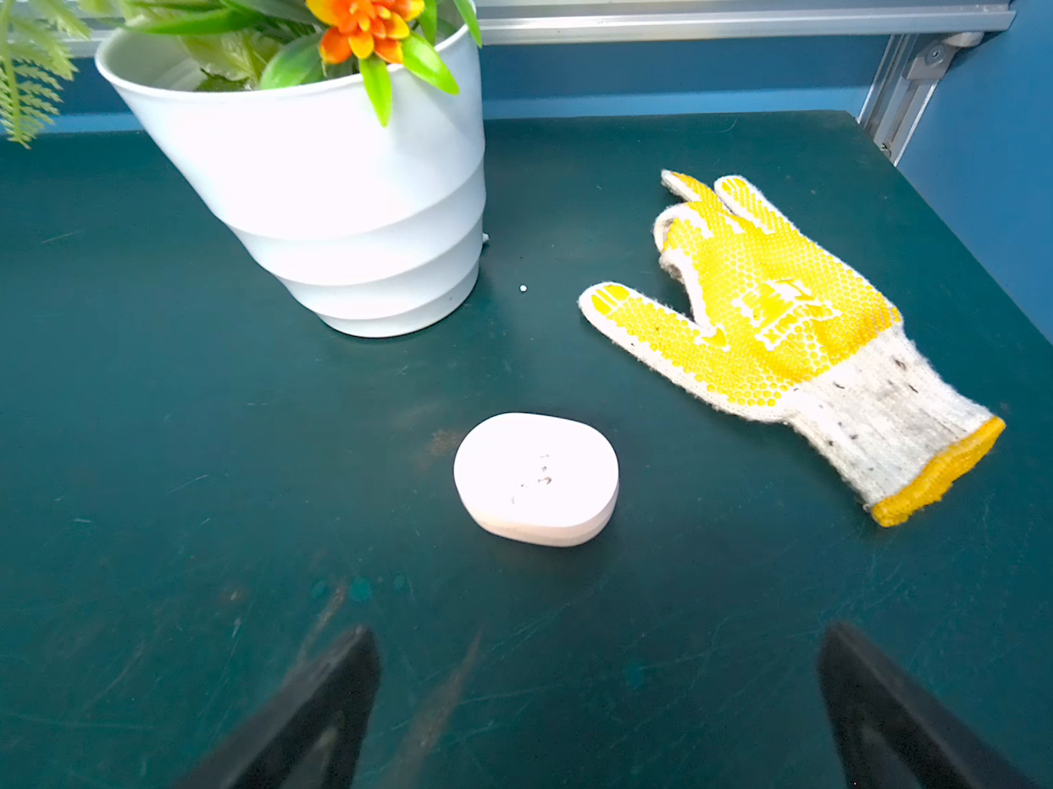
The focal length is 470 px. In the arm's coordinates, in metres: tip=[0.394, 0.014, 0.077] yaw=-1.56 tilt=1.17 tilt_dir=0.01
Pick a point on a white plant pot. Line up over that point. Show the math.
White plant pot: at (351, 200)
Spot straight below the gripper: (583, 699)
Gap right in the picture ≈ -0.090 m
Gap up in the picture ≈ 0.143 m
Picture right, in the arm's axes = (cos(yaw), sin(yaw)) = (cos(-1.56), sin(-1.56)) = (0.011, -1.000)
Picture up, in the arm's axes = (-sin(yaw), cos(yaw)) = (1.000, 0.011)
Move = gap right × picture right + gap up × picture up = -0.090 × (0.011, -1.000) + 0.143 × (1.000, 0.011) = (0.142, 0.092) m
Goal = tip + move = (0.394, 0.014) + (0.142, 0.092) = (0.536, 0.106) m
Distance to move = √(0.142² + 0.092²) = 0.169 m
Already lined up (within 0.02 m)? 0.169 ≥ 0.02, so no
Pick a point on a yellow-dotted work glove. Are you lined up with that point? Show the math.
Yellow-dotted work glove: at (795, 350)
Spot straight below the gripper: (583, 699)
Gap right in the picture ≈ 0.096 m
Gap up in the picture ≈ 0.125 m
Picture right, in the arm's axes = (cos(yaw), sin(yaw)) = (cos(-1.56), sin(-1.56)) = (0.011, -1.000)
Picture up, in the arm's axes = (-sin(yaw), cos(yaw)) = (1.000, 0.011)
Move = gap right × picture right + gap up × picture up = 0.096 × (0.011, -1.000) + 0.125 × (1.000, 0.011) = (0.126, -0.095) m
Goal = tip + move = (0.394, 0.014) + (0.126, -0.095) = (0.520, -0.081) m
Distance to move = √(0.126² + (-0.095)²) = 0.158 m
Lined up (within 0.02 m)? 0.158 ≥ 0.02, so no
